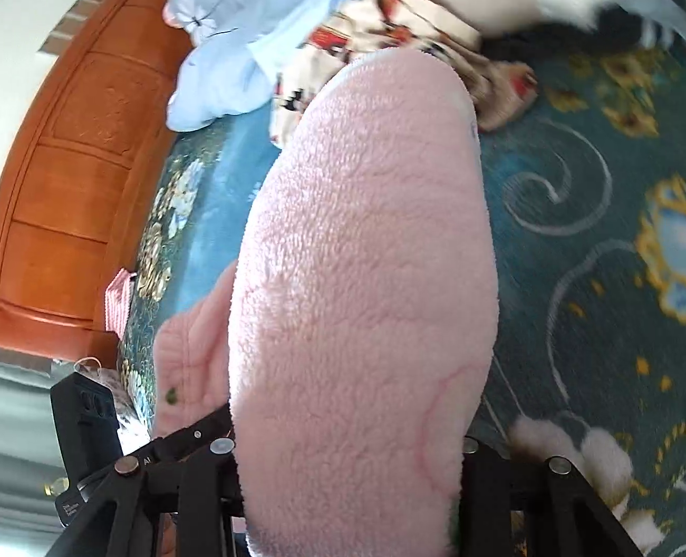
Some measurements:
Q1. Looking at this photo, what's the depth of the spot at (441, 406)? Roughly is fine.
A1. 6 cm.

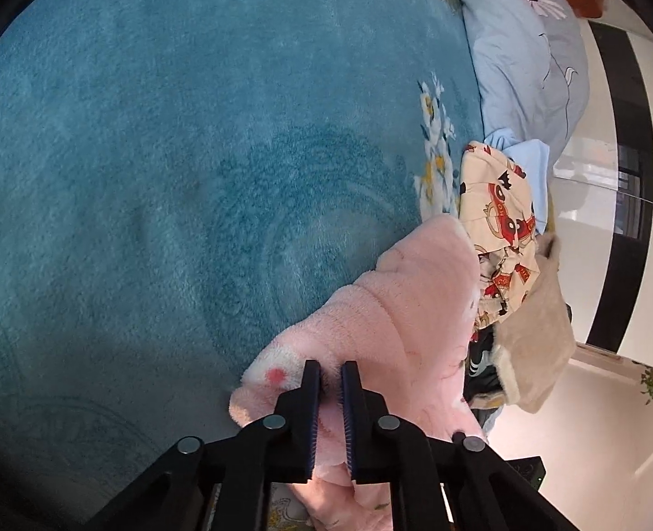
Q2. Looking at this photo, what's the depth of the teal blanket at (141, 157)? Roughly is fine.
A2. 9 cm.

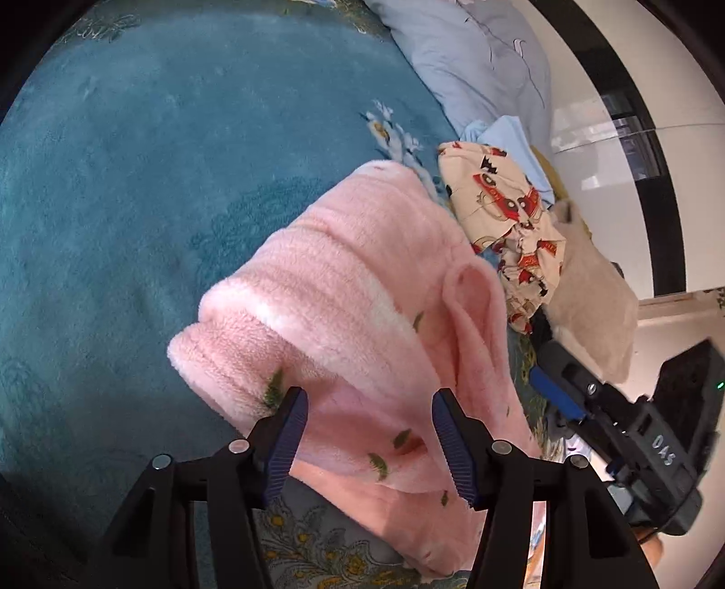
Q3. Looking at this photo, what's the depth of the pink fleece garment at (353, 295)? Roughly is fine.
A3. 11 cm.

